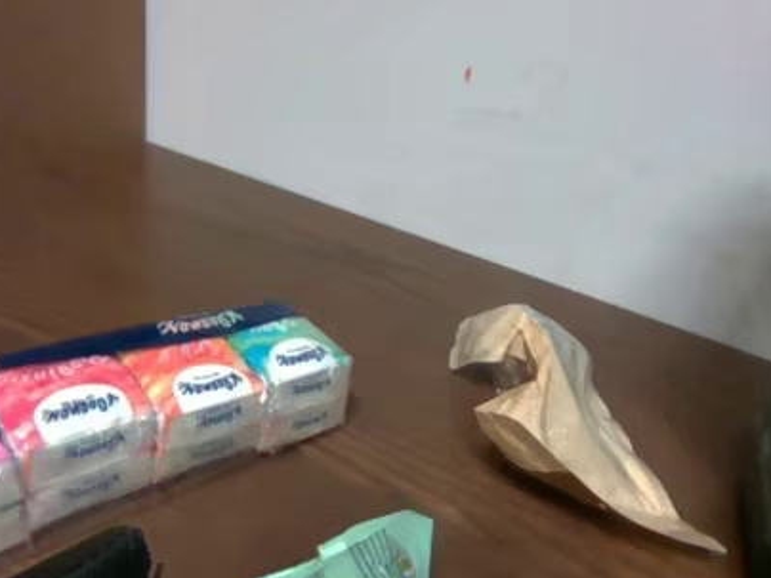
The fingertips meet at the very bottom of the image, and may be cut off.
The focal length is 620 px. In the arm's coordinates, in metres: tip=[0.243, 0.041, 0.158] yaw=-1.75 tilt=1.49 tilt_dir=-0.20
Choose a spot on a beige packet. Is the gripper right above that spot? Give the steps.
Beige packet: at (546, 420)
Spot straight below the gripper: below the picture
Gap right in the picture: about 0.083 m
Gap up in the picture: about 0.209 m
Picture right, in the arm's axes = (cos(yaw), sin(yaw)) = (cos(-1.75), sin(-1.75)) = (-0.178, -0.984)
Picture up, in the arm's axes = (-sin(yaw), cos(yaw)) = (0.984, -0.178)
Move = gap right * picture right + gap up * picture up = 0.083 * (-0.178, -0.984) + 0.209 * (0.984, -0.178) = (0.191, -0.119) m
New position = tip + move = (0.243, 0.041) + (0.191, -0.119) = (0.434, -0.078) m
Distance to move = sqrt(0.191^2 + (-0.119)^2) = 0.225 m
Lined up (within 0.02 m)? 0.225 >= 0.02, so no
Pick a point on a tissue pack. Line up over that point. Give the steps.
Tissue pack: at (203, 388)
Spot straight below the gripper: below the picture
Gap right in the picture: about -0.093 m
Gap up in the picture: about 0.177 m
Picture right, in the arm's axes = (cos(yaw), sin(yaw)) = (cos(-1.75), sin(-1.75)) = (-0.178, -0.984)
Picture up, in the arm's axes = (-sin(yaw), cos(yaw)) = (0.984, -0.178)
Move = gap right * picture right + gap up * picture up = -0.093 * (-0.178, -0.984) + 0.177 * (0.984, -0.178) = (0.191, 0.060) m
New position = tip + move = (0.243, 0.041) + (0.191, 0.060) = (0.434, 0.101) m
Distance to move = sqrt(0.191^2 + 0.060^2) = 0.200 m
Lined up before moving (within 0.02 m)? 0.200 >= 0.02, so no
